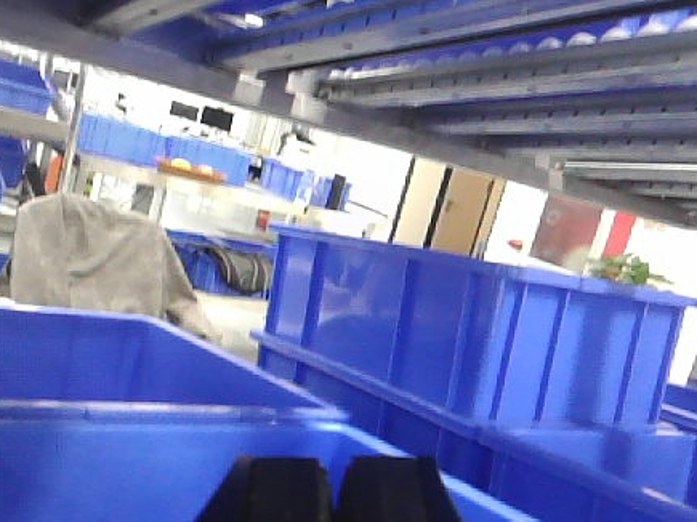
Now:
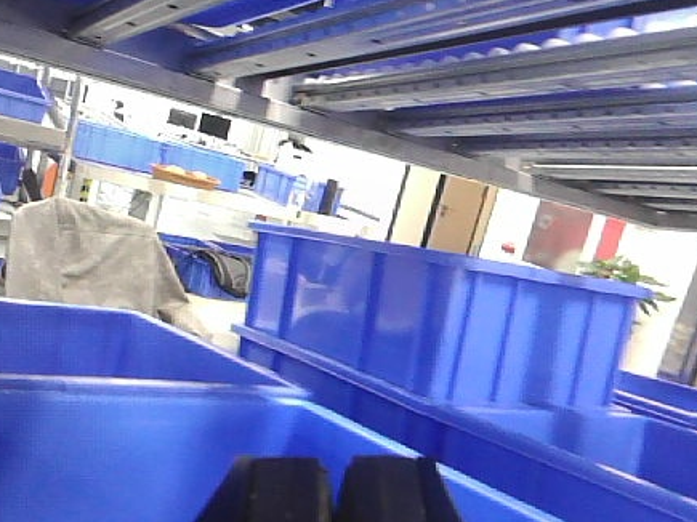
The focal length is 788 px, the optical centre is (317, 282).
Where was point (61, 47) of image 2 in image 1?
[75, 36]
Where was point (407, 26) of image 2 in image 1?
[460, 14]
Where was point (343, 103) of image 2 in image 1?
[373, 98]
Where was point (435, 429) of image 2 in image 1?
[477, 453]
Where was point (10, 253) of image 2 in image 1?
[15, 251]
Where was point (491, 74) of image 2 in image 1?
[540, 67]
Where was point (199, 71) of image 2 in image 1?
[222, 63]
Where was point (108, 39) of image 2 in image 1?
[127, 28]
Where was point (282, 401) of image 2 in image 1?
[320, 426]
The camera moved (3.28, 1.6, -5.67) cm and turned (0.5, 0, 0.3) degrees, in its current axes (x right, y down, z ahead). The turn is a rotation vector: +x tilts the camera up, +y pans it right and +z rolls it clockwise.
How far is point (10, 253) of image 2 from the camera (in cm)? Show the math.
Match in image 1: (15, 251)
Lens distortion: small
Corrected for the turn = (15, 251) rotated by (-0.5, 0, -0.3) degrees = (15, 259)
Shift in y = 259 − 253 = 6 px, too small to triangulate
Depth by eye ≈ 197.2 cm
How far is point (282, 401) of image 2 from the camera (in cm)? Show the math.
Match in image 1: (320, 426)
Lens distortion: small
Corrected for the turn = (320, 426) rotated by (-0.5, 0, -0.3) degrees = (321, 433)
Shift in x = 321 − 282 = 39 px
Pixels from centre = 321 − 317 = 4 px
Depth = (focal length × move right − pixels from centre × move ahead) ÷ shift = (788 × 3.28 − 4 × (-5.67)) ÷ 39 = (2584.64 − (-22.68)) ÷ 39 = 2607.32 ÷ 39 = 66.9 cm
